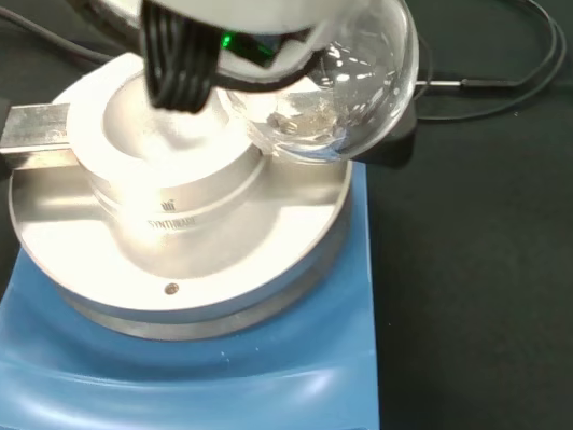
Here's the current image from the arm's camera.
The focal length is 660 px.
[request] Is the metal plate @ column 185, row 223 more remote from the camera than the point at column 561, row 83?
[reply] Nope.
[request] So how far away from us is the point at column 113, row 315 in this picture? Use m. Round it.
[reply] 0.25 meters.
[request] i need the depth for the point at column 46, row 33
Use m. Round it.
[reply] 0.46 meters.
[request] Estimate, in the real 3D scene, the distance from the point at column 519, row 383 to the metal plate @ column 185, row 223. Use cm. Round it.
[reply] 17 centimeters.
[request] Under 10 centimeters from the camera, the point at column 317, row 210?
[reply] Nope.
